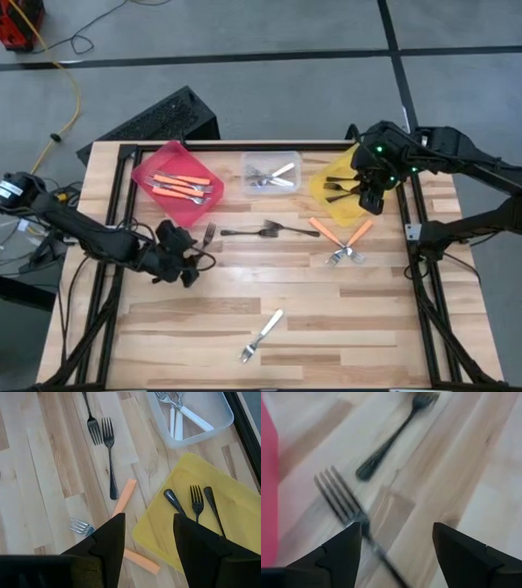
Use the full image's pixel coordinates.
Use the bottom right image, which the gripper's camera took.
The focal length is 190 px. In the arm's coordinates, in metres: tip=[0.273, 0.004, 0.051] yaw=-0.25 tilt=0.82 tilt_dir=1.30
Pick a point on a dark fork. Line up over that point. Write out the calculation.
Dark fork: at (345, 503)
Spot straight below the gripper: (390, 552)
Gap right in the image ≈ -0.044 m
Gap up in the image ≈ 0.047 m
Image right, in the arm's axes = (cos(yaw), sin(yaw)) = (cos(-0.25), sin(-0.25)) = (0.969, -0.247)
Image up, in the arm's axes = (-sin(yaw), cos(yaw)) = (0.247, 0.969)
Move = gap right · image right + gap up · image up = -0.044 · (0.969, -0.247) + 0.047 · (0.247, 0.969) = (-0.031, 0.056) m
New position = tip + move = (0.273, 0.004) + (-0.031, 0.056) = (0.242, 0.060) m
Length of the move = √((-0.031)² + 0.056²) = 0.064 m
Lined up already (within 0.02 m)? 0.064 ≥ 0.02, so no
